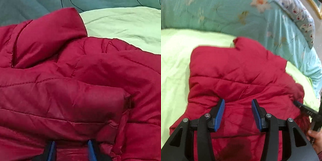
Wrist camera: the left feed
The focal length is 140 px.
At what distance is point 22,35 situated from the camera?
0.22m

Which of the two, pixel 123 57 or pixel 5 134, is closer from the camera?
pixel 5 134

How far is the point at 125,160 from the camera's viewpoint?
9.2cm

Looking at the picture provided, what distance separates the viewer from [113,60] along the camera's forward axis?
12.4 centimetres

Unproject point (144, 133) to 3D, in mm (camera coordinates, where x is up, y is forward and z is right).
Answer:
(-39, 97, 51)

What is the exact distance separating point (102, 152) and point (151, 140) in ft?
0.13

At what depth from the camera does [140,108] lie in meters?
0.11

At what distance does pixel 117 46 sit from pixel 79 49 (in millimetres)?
55

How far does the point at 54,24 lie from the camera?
0.21 metres

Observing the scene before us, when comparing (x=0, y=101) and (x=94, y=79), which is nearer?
(x=0, y=101)

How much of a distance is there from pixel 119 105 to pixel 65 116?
0.133ft

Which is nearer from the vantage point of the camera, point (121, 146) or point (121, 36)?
point (121, 146)

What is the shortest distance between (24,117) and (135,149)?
0.09 meters

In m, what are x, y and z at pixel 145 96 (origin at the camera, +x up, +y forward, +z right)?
(-0.011, 0.109, 0.054)

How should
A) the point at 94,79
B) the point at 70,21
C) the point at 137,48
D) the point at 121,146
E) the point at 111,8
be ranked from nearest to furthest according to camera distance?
the point at 121,146 < the point at 94,79 < the point at 137,48 < the point at 70,21 < the point at 111,8

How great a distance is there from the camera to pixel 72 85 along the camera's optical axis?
0.11 metres

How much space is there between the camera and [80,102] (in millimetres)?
100

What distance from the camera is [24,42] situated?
21.3cm

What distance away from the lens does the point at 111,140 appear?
0.10 metres

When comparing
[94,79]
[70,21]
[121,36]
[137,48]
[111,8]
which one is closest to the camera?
[94,79]

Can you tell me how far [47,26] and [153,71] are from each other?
0.17 m

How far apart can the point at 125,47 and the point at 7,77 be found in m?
0.15

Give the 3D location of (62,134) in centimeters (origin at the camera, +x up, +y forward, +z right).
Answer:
(-4.1, 10.1, -1.4)
